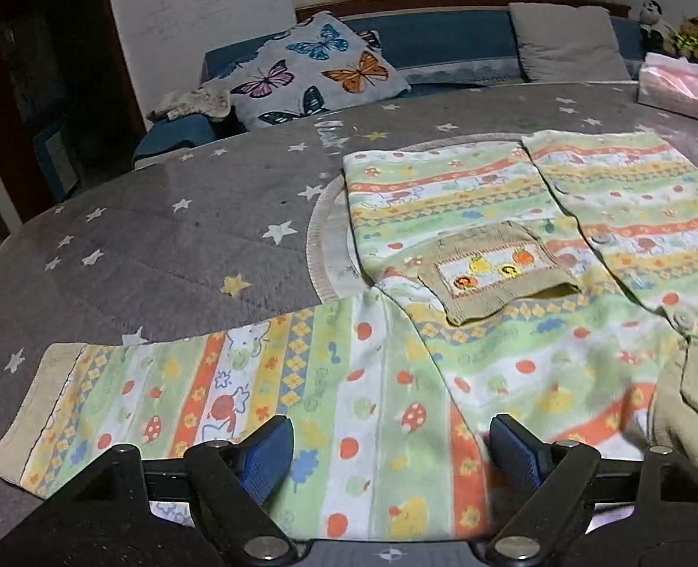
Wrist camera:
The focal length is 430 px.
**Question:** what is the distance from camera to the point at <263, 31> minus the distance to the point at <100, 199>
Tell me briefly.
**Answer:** 120.1 cm farther.

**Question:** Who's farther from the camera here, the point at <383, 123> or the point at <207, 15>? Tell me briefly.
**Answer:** The point at <207, 15>, by depth.

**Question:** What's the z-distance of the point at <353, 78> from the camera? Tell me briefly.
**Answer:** 144.0 cm from the camera.

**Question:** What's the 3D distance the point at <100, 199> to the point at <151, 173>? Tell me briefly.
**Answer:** Somewhere around 7.5 cm.

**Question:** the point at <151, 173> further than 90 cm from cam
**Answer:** No

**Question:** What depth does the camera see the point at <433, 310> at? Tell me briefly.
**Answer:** I'd say 21.9 cm.

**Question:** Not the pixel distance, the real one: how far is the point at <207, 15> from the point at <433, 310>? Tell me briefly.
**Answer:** Around 194.2 cm.

